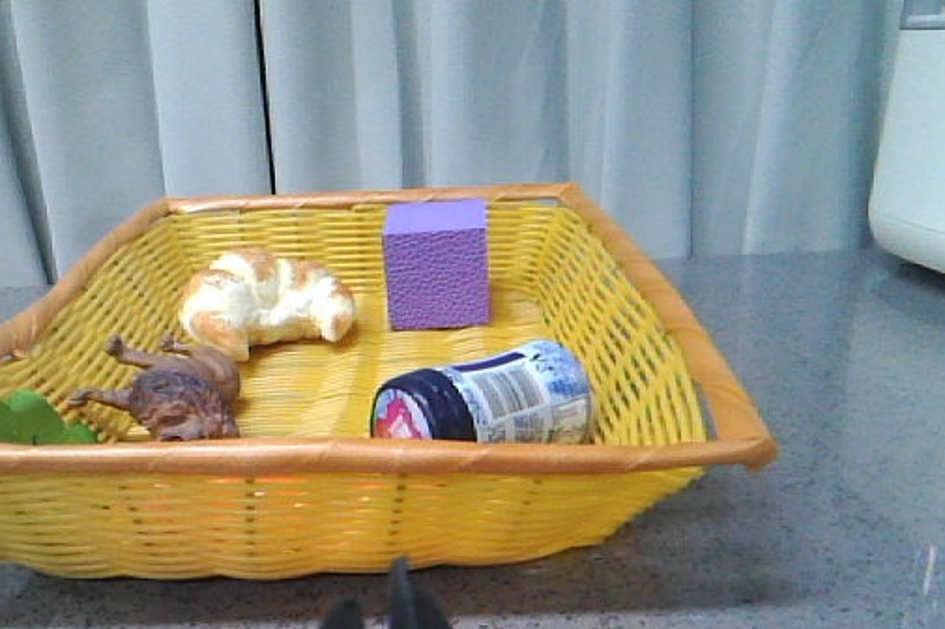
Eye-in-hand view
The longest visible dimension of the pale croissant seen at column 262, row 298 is 0.095 meters.
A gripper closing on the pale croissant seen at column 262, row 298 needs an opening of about 0.055 meters.
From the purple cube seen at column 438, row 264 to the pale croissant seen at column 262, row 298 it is 0.102 meters.
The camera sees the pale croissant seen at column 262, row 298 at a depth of 0.519 meters.
